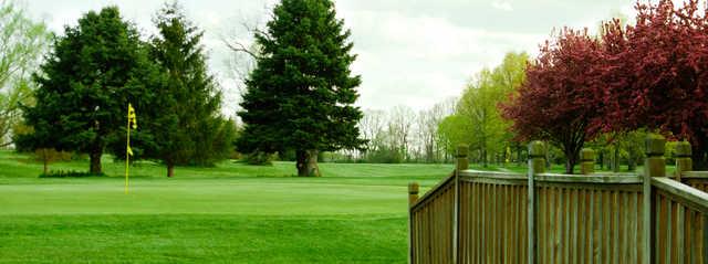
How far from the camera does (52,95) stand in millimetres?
41906

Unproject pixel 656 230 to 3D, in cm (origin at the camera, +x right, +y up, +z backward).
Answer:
(163, -53, -396)

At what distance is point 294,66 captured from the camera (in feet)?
143

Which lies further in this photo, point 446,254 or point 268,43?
point 268,43

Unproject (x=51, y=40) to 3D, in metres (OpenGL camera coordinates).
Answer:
(-19.45, 5.90, -47.19)

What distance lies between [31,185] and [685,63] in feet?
72.9

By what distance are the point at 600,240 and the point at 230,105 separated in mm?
51950

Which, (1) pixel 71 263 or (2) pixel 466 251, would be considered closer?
(2) pixel 466 251

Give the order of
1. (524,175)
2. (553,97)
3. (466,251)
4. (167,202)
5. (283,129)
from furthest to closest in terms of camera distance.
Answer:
(283,129) > (553,97) > (167,202) > (466,251) > (524,175)

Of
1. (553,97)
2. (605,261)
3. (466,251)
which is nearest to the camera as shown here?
(605,261)

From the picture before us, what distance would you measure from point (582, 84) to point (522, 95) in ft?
14.2

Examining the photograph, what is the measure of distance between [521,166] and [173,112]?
35.4 metres

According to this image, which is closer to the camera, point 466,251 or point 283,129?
point 466,251

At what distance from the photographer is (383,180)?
36.1 metres

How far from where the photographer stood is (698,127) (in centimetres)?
2289

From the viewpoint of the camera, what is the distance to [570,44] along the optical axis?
106ft

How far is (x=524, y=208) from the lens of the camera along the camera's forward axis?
5.61 m

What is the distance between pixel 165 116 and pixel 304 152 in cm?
903

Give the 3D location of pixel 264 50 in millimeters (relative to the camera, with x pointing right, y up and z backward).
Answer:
(-5626, 5172, -46375)

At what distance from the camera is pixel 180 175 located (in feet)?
168

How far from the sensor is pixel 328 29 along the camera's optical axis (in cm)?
4572

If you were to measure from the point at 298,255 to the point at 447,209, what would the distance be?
12.6 ft

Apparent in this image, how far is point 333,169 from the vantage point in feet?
216
